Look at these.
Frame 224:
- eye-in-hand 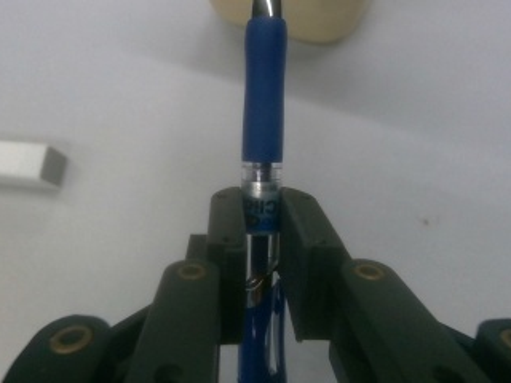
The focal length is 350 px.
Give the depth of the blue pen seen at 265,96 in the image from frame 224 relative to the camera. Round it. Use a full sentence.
Measured from the camera, the blue pen seen at 265,96 in the image from frame 224 is 9 centimeters away.

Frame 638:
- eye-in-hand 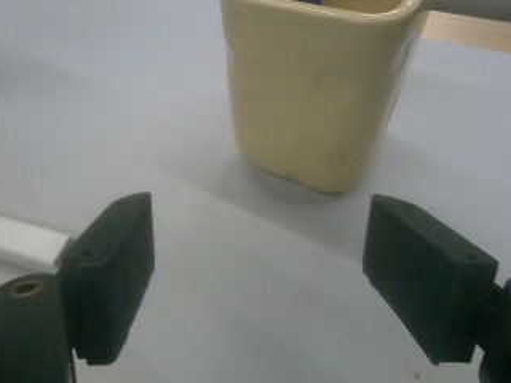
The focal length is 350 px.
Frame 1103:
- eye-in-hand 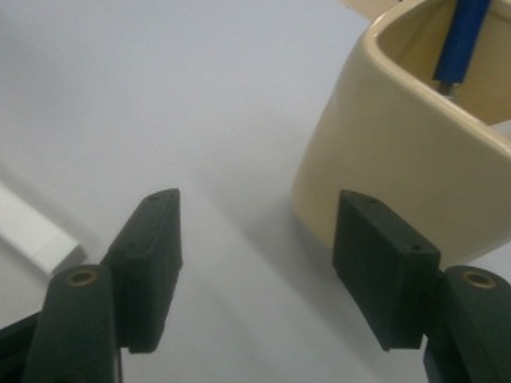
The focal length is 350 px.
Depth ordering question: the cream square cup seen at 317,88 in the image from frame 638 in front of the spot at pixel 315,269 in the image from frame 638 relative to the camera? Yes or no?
yes

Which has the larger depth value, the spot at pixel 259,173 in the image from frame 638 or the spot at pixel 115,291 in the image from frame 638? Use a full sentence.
For the spot at pixel 259,173 in the image from frame 638 versus the spot at pixel 115,291 in the image from frame 638, the deeper object is the spot at pixel 259,173 in the image from frame 638.

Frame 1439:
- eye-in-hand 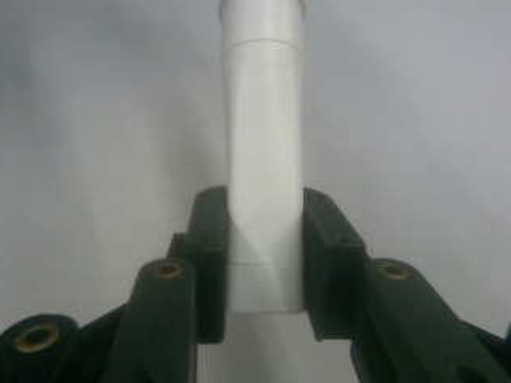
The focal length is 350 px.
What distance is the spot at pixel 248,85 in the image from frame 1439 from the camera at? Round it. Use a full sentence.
The distance from the camera to the spot at pixel 248,85 in the image from frame 1439 is 9 centimeters.

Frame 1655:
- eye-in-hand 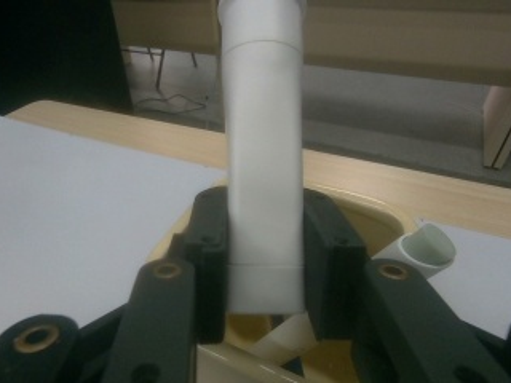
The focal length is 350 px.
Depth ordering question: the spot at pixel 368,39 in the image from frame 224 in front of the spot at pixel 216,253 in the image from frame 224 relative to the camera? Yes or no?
no

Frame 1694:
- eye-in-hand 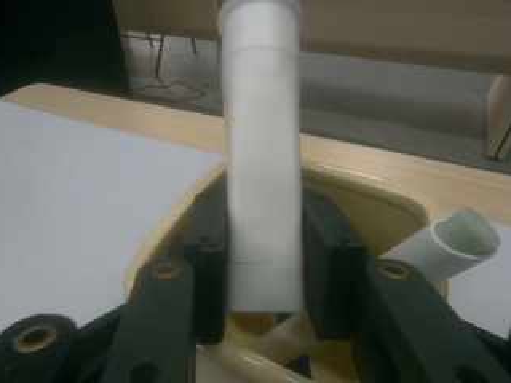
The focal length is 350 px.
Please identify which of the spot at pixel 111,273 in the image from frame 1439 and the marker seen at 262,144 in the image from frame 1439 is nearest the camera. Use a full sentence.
Of the spot at pixel 111,273 in the image from frame 1439 and the marker seen at 262,144 in the image from frame 1439, the shallower in depth is the marker seen at 262,144 in the image from frame 1439.

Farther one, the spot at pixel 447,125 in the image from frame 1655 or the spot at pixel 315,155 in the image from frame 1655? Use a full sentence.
Comparing how far the spot at pixel 447,125 in the image from frame 1655 and the spot at pixel 315,155 in the image from frame 1655 are from the camera, the farther is the spot at pixel 447,125 in the image from frame 1655.

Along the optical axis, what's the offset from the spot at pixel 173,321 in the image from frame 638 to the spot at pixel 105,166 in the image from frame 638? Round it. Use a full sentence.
From the camera, the spot at pixel 105,166 in the image from frame 638 is more distant than the spot at pixel 173,321 in the image from frame 638 by 7 centimeters.

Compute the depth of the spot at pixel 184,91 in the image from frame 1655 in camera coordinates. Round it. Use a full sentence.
The range from the camera to the spot at pixel 184,91 in the image from frame 1655 is 209 centimeters.

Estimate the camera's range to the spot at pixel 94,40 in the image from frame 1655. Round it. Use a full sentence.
The spot at pixel 94,40 in the image from frame 1655 has a depth from the camera of 114 centimeters.

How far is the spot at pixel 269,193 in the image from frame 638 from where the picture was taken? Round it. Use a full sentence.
The scene depth at the spot at pixel 269,193 in the image from frame 638 is 22 centimeters.

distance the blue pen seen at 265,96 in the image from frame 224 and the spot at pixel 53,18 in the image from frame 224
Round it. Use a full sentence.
A string stretched from the blue pen seen at 265,96 in the image from frame 224 to the spot at pixel 53,18 in the image from frame 224 would measure 20 centimeters.

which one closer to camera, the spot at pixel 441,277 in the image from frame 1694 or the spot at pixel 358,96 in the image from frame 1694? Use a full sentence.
Looking at the spot at pixel 441,277 in the image from frame 1694 and the spot at pixel 358,96 in the image from frame 1694, what sits nearer the lens is the spot at pixel 441,277 in the image from frame 1694.

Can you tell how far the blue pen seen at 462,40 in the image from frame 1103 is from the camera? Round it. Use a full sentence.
The blue pen seen at 462,40 in the image from frame 1103 appears at a camera distance of 14 centimeters.

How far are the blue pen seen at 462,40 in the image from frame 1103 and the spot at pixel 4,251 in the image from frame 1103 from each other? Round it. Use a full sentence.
The spot at pixel 4,251 in the image from frame 1103 lies at a distance from the blue pen seen at 462,40 in the image from frame 1103 of about 23 centimeters.

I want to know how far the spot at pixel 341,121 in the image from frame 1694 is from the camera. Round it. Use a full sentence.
The range from the camera to the spot at pixel 341,121 in the image from frame 1694 is 170 centimeters.

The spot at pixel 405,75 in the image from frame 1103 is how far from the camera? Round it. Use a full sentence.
The spot at pixel 405,75 in the image from frame 1103 sits 11 centimeters from the camera.

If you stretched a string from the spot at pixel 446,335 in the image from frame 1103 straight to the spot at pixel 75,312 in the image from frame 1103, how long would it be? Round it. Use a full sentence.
The straight-line distance between the spot at pixel 446,335 in the image from frame 1103 and the spot at pixel 75,312 in the image from frame 1103 is 7 centimeters.

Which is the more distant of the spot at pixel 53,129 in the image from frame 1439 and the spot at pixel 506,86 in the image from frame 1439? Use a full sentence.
Given the spot at pixel 53,129 in the image from frame 1439 and the spot at pixel 506,86 in the image from frame 1439, the farther one from the lens is the spot at pixel 506,86 in the image from frame 1439.

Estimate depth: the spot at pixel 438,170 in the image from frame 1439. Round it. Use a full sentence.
The scene depth at the spot at pixel 438,170 in the image from frame 1439 is 18 centimeters.

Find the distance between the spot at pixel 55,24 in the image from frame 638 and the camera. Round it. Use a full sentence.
The estimated depth of the spot at pixel 55,24 in the image from frame 638 from the camera is 37 centimeters.

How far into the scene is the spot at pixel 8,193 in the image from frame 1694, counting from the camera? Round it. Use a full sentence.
Along the camera's viewing axis, the spot at pixel 8,193 in the image from frame 1694 is 30 centimeters out.

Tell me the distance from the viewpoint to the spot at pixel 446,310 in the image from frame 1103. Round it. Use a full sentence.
The depth of the spot at pixel 446,310 in the image from frame 1103 is 7 centimeters.

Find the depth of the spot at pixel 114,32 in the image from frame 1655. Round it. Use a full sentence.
The spot at pixel 114,32 in the image from frame 1655 appears at a camera distance of 120 centimeters.

